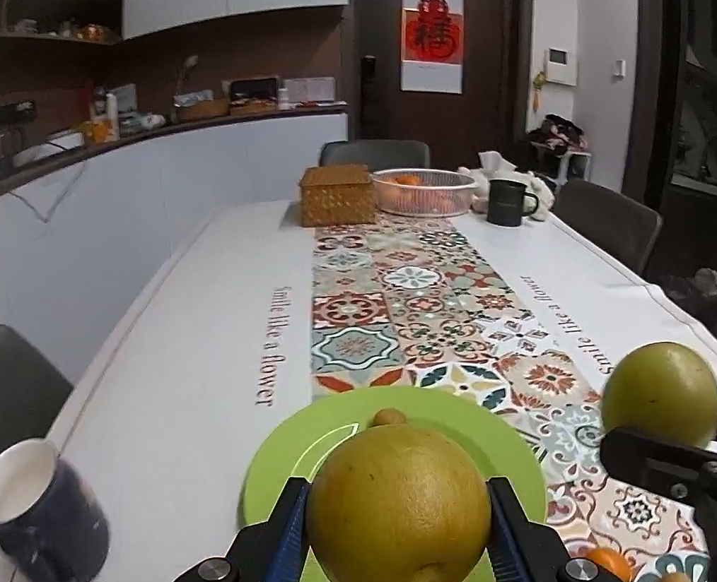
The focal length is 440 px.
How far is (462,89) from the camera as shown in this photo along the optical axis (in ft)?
7.495

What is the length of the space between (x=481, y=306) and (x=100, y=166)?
1.412 metres

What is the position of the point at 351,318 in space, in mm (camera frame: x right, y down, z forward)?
(-9, 35, 563)

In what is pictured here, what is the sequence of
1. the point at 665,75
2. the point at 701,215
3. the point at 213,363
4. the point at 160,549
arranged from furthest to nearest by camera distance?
1. the point at 701,215
2. the point at 665,75
3. the point at 213,363
4. the point at 160,549

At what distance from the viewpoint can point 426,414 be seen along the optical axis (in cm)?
36.5

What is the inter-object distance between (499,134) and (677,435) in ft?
8.512

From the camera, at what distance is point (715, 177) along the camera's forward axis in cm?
218.5

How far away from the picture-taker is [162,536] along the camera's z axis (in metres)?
0.268

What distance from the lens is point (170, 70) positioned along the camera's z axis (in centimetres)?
192.9

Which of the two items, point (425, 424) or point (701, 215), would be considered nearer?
point (425, 424)

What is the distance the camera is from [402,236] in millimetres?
865

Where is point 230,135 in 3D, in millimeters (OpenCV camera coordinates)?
(-590, -734, 1862)

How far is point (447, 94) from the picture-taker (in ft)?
7.535

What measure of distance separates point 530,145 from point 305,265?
1956 millimetres

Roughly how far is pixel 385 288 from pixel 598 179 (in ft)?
6.135

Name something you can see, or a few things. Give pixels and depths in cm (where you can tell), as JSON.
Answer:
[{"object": "dark mug", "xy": [42, 523], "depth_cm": 19.3}, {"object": "woven box", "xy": [336, 196], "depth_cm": 92.4}, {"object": "patterned runner", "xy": [402, 292], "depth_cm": 62.8}, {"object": "yellow pomelo", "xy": [399, 519], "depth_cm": 8.1}, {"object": "green plate", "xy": [473, 441]}, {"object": "white basket", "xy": [423, 189], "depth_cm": 96.5}]

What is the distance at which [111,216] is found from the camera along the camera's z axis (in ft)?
4.648

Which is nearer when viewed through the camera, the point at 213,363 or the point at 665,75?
the point at 213,363
